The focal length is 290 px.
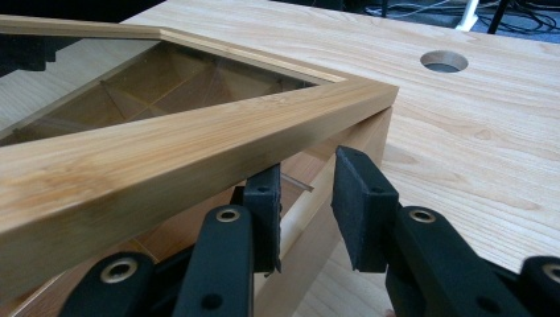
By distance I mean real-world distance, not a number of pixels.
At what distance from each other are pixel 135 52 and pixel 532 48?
16.68 inches

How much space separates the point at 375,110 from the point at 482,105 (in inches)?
6.90

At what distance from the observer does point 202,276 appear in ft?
0.166

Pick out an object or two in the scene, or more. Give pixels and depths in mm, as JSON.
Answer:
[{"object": "lid", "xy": [164, 159], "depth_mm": 68}]

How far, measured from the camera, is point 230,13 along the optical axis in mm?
509

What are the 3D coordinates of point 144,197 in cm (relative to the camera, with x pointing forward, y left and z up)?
(6.1, 2.9, -0.8)

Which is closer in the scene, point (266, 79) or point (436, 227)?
point (436, 227)

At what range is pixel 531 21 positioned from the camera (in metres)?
1.530

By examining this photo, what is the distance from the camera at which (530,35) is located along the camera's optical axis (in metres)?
1.441

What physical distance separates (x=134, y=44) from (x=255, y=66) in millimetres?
114

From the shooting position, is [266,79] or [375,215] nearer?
[375,215]

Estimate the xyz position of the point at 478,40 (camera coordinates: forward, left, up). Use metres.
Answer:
(0.352, -0.246, 0.146)

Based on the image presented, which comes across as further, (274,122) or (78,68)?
(78,68)

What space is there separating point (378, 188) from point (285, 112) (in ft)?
0.133

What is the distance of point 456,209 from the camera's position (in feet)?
0.669

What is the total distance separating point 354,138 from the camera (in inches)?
6.66

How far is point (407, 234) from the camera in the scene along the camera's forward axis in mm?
63

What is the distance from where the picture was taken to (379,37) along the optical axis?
0.385 meters
